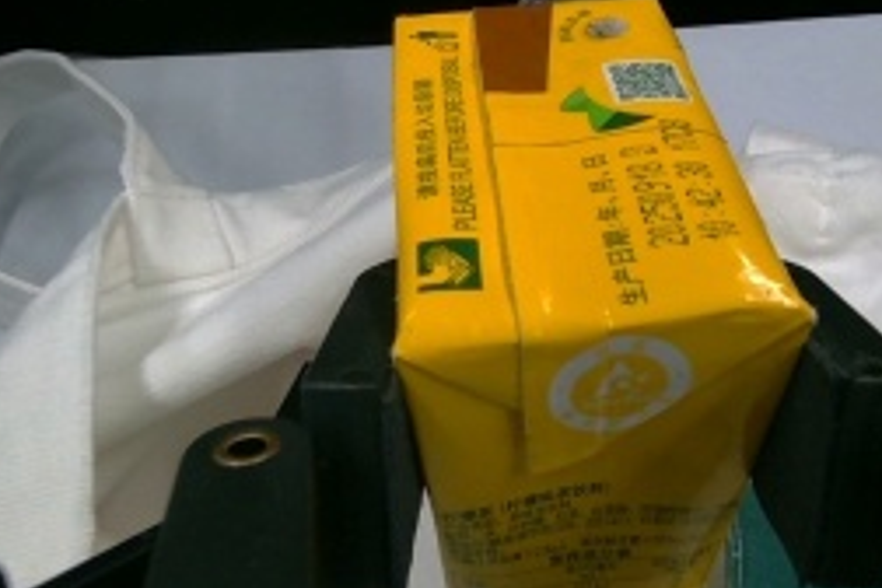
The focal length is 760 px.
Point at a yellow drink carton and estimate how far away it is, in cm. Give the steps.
Location: (607, 313)
Opposite edges: (397, 337), (803, 337)
Size in pixels = 803 - 397 = 406 px
Real size: about 3.9 cm
Distance = focal length * real size / size in pixels = 760 * 3.9 / 406 = 7.3 cm
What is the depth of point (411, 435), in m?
0.077
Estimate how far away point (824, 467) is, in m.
0.073
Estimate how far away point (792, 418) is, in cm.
7.9
